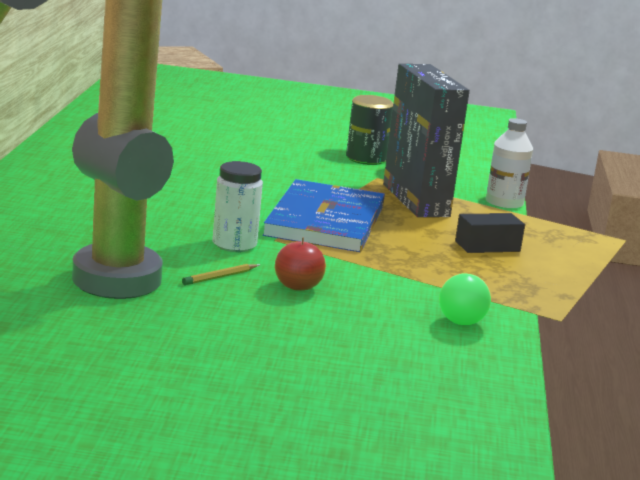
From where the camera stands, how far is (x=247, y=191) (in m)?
1.733

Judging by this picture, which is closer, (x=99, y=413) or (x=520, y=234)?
(x=99, y=413)

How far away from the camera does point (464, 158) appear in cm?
230.8

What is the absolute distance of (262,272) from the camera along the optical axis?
1.712m

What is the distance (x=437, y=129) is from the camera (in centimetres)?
193.0

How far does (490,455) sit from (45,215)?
817 millimetres

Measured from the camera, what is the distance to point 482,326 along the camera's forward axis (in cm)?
162.1

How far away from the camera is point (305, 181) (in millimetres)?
2024

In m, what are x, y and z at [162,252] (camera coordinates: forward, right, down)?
(1.742, -0.220, 0.017)

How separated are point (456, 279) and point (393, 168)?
1.657 ft

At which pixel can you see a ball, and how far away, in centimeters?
[465, 299], 158.0 centimeters

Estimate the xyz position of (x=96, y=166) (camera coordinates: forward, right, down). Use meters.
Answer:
(1.541, -0.276, -0.091)

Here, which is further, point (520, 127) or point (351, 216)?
point (520, 127)

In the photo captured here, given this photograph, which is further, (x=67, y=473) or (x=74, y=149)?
(x=74, y=149)

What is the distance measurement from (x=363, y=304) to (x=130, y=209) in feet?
1.084

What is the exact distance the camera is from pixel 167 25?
220.23 inches

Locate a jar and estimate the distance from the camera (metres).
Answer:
(237, 206), 1.738 metres

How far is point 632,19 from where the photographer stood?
4.924 meters

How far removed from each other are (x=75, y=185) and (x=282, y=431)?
78.1 cm
